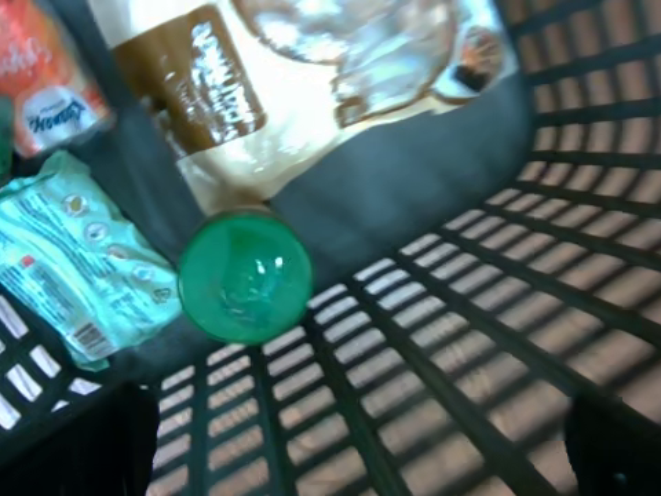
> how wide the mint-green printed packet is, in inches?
Roughly 2.7 inches
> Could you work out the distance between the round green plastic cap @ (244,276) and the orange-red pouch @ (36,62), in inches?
Roughly 6.0 inches
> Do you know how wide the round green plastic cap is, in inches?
Roughly 2.5 inches
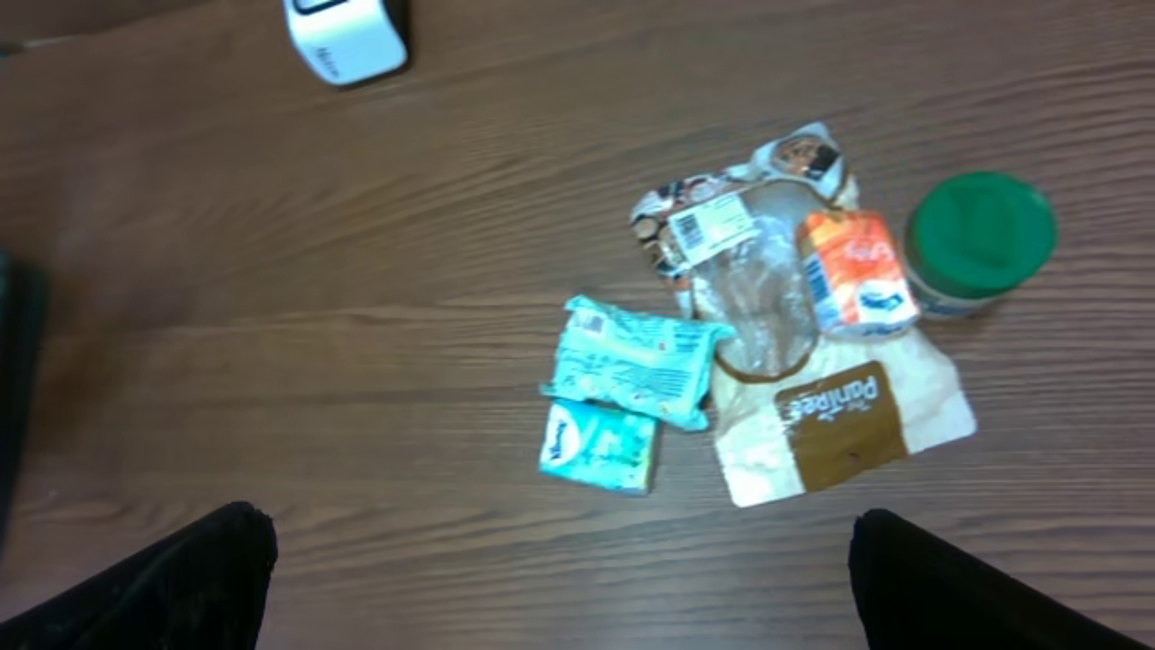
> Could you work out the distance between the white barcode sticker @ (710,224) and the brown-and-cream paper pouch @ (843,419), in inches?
Roughly 5.9 inches
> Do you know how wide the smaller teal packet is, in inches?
Roughly 2.1 inches
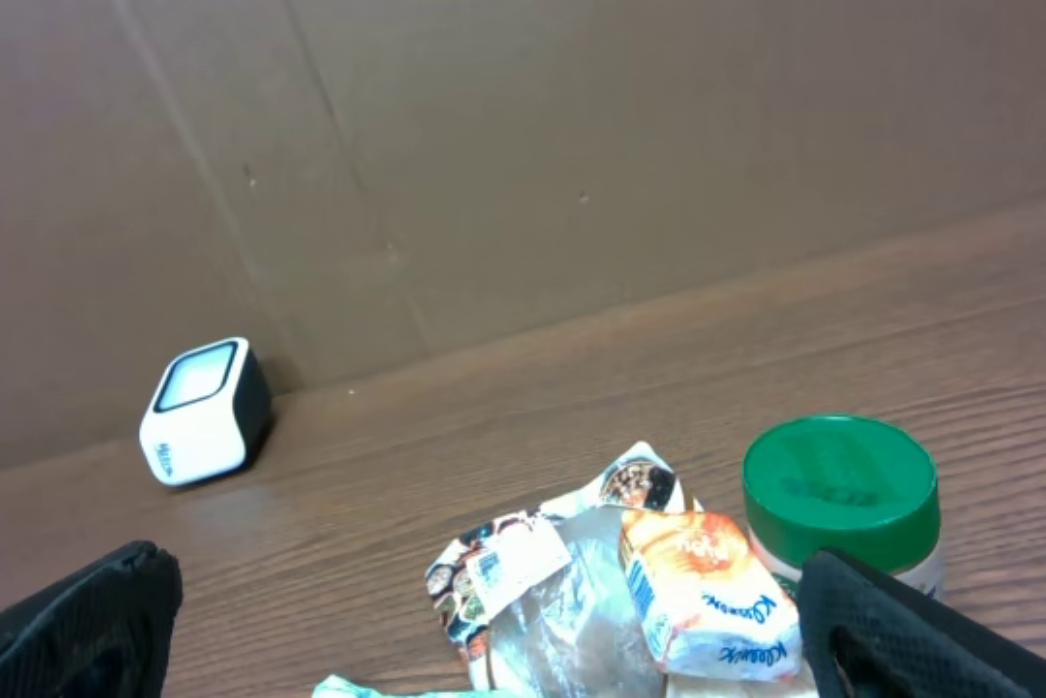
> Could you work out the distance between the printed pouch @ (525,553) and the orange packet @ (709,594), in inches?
Roughly 4.1 inches
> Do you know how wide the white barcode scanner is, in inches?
Roughly 4.7 inches
